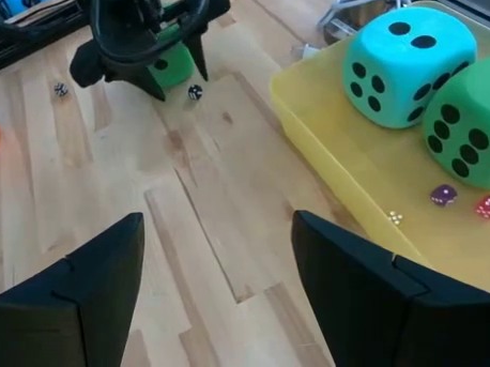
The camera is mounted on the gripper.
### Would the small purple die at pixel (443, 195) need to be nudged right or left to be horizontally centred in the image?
left

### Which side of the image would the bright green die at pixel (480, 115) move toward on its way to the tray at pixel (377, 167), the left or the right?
left

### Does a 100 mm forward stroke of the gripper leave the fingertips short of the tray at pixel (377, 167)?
yes

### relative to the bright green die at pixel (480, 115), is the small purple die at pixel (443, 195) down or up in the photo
down

